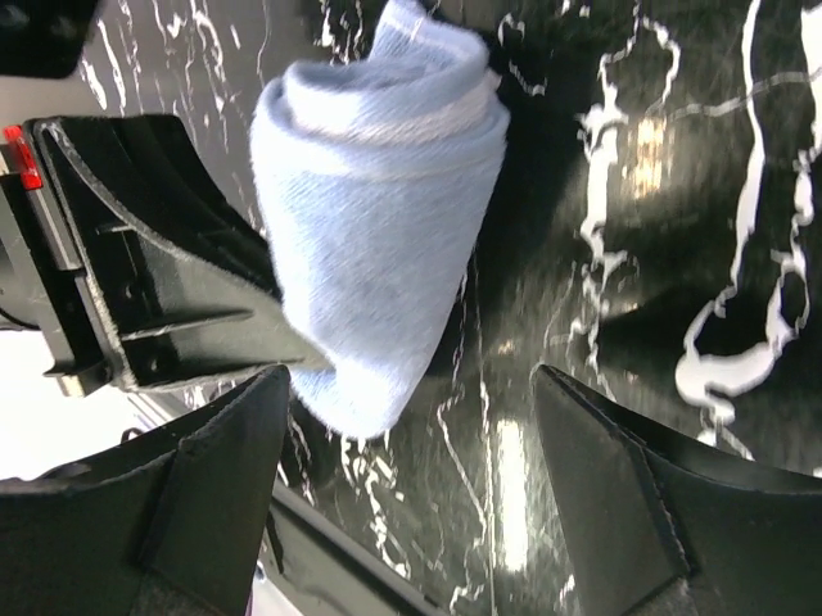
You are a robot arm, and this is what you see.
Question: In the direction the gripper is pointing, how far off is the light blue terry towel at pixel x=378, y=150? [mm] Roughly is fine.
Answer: The light blue terry towel at pixel x=378, y=150 lies ahead of the gripper tips, along the gripper axis, by 24 mm.

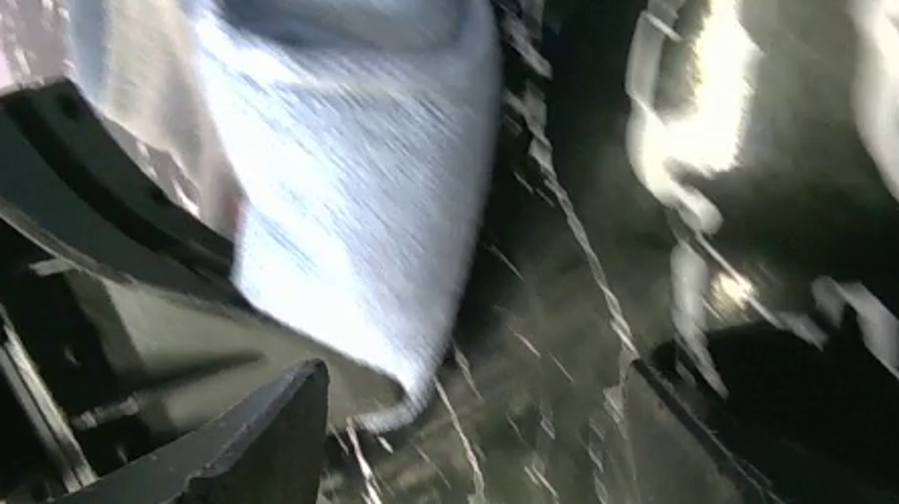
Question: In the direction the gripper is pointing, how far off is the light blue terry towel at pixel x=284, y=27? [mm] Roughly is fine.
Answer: The light blue terry towel at pixel x=284, y=27 lies ahead of the gripper tips, along the gripper axis, by 47 mm.

